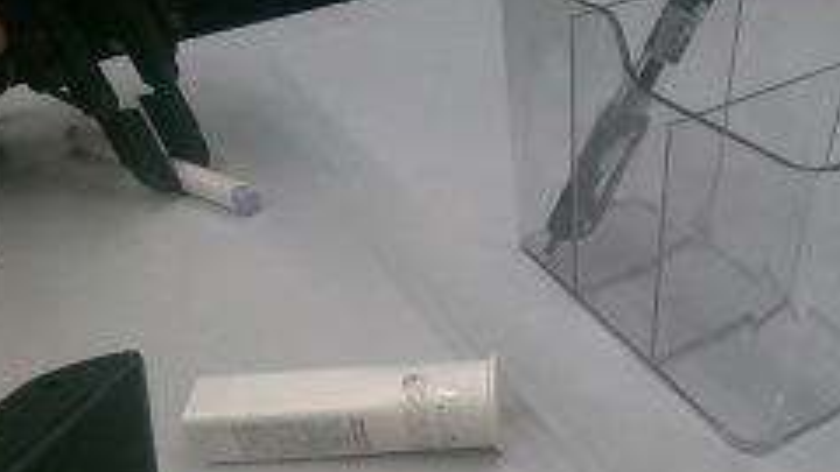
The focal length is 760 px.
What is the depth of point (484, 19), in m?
0.487
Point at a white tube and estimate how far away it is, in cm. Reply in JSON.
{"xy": [306, 414], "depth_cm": 20.6}
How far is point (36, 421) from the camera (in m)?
0.072
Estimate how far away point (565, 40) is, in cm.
20.5
